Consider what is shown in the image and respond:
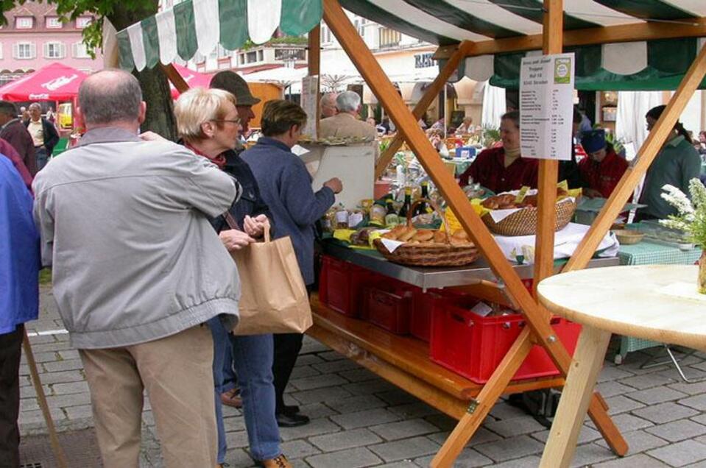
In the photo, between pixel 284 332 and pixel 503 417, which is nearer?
pixel 284 332

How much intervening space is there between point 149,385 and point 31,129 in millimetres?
15112

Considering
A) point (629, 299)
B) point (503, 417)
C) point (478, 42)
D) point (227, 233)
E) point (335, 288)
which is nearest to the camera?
point (629, 299)

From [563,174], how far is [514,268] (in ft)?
10.5

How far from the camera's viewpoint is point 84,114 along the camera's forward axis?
2.87 metres

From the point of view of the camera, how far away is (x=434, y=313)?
4.54 meters

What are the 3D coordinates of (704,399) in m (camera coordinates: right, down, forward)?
(2.11, 0.99, 5.17)

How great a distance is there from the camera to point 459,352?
14.2 feet

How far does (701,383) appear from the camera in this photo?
5488 mm

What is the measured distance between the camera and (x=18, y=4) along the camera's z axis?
877 centimetres

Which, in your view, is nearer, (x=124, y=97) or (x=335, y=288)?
(x=124, y=97)

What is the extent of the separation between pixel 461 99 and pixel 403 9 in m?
16.1

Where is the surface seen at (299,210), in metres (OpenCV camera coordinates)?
(-0.28, -0.12, 4.43)

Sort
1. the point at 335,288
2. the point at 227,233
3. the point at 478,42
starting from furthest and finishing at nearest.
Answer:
1. the point at 478,42
2. the point at 335,288
3. the point at 227,233

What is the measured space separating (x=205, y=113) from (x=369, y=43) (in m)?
29.5

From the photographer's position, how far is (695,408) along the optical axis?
198 inches

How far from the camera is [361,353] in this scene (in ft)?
16.5

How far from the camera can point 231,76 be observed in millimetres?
6617

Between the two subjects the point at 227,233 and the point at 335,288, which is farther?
the point at 335,288

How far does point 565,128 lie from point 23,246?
2.47 metres

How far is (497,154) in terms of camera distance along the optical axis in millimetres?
6480

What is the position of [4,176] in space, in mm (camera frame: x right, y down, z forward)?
(-1303, -213, 3221)

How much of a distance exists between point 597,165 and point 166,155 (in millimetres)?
5392
